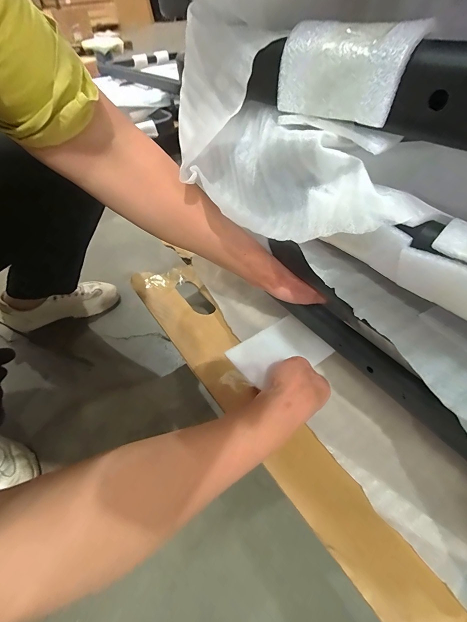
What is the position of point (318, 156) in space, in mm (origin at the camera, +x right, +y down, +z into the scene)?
(54, -97, 183)

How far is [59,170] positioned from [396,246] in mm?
273

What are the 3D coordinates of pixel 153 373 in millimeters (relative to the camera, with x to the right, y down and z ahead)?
(-148, 115, 538)

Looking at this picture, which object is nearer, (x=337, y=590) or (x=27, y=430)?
(x=337, y=590)

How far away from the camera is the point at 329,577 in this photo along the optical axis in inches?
13.25

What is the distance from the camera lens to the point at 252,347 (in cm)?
36.6

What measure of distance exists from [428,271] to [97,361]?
1.833ft

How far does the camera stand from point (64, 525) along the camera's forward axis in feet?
0.457

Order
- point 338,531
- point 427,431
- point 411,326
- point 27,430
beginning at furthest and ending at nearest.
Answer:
1. point 27,430
2. point 427,431
3. point 338,531
4. point 411,326

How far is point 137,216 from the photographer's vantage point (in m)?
0.287

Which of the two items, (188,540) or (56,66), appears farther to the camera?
(188,540)

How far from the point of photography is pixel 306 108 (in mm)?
183

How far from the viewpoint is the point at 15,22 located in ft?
0.577

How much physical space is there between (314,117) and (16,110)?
204 mm

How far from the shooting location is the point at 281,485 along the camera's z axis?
0.881 feet

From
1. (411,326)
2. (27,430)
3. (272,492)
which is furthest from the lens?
(27,430)

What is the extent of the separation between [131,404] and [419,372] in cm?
45.1

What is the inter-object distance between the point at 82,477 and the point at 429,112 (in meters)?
0.263

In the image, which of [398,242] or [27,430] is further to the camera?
[27,430]

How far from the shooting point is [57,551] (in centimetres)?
13.3

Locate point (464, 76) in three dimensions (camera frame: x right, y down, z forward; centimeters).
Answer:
(10.2, -10.3, 12.8)

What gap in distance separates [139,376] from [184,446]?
14.82 inches

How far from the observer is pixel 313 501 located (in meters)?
0.259
